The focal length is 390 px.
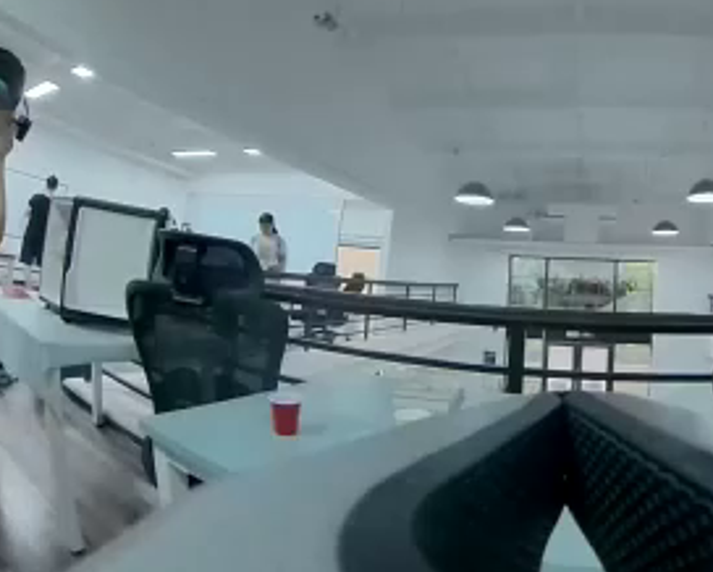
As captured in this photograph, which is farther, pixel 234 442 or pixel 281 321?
pixel 281 321

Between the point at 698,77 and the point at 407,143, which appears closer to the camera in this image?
the point at 698,77

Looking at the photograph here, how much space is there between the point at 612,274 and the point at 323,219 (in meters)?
4.314

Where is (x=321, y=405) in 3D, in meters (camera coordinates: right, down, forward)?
(-0.104, 0.319, 1.159)

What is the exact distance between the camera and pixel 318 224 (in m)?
6.110

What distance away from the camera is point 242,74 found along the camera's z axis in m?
3.695

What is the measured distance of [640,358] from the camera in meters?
6.976

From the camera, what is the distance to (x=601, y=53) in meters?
3.014

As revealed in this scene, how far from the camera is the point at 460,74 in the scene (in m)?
4.269

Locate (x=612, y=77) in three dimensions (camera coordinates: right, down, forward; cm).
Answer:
(265.0, -232.2, 334.3)

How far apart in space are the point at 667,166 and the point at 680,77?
1.828 metres

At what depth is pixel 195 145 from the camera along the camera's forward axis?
21.431ft

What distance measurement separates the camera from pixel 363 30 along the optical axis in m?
3.935

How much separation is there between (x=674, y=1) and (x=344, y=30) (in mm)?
3401

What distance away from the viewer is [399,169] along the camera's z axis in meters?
5.946

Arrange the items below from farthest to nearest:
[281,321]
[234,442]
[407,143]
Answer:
[407,143] → [281,321] → [234,442]

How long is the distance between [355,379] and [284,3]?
12.459 feet

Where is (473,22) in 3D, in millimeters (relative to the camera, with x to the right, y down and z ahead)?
(938, -2587, 3310)

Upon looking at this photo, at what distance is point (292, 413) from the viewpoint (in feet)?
3.088

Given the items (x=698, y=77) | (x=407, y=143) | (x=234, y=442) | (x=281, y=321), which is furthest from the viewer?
(x=407, y=143)

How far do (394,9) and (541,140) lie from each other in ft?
9.067

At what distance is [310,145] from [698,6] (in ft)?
14.385

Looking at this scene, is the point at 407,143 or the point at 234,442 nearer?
the point at 234,442
